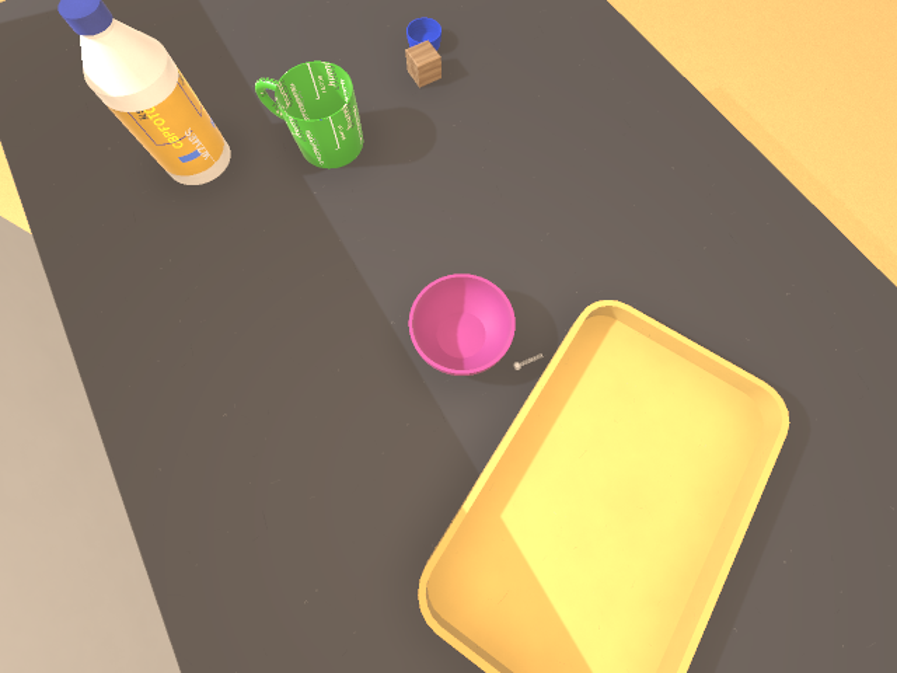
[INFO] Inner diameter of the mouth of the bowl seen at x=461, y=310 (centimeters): 8
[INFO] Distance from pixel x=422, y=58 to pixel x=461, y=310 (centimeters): 29
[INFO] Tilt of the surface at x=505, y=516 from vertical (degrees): 90
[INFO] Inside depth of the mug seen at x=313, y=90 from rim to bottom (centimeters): 6
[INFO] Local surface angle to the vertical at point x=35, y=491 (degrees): 0
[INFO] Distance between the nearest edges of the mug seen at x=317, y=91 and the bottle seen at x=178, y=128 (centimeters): 5
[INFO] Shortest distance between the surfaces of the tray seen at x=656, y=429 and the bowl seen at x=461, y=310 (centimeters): 4
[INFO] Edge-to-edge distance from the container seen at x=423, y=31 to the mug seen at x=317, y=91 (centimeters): 12
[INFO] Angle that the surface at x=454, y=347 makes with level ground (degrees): 0
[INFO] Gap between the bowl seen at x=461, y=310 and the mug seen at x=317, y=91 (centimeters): 18
